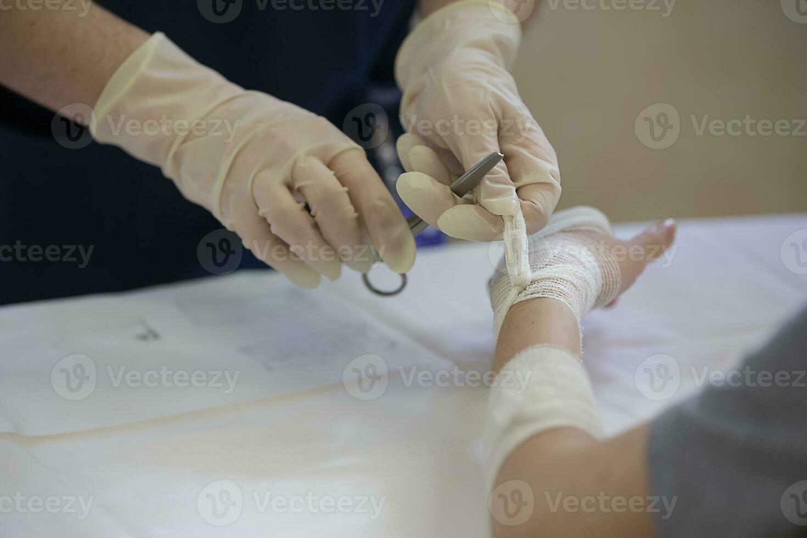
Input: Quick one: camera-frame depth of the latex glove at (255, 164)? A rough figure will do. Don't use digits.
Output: Sixty centimetres.
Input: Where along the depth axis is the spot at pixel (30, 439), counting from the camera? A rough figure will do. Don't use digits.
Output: Fifty-three centimetres.
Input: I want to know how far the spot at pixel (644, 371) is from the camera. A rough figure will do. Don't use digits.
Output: Sixty-three centimetres.
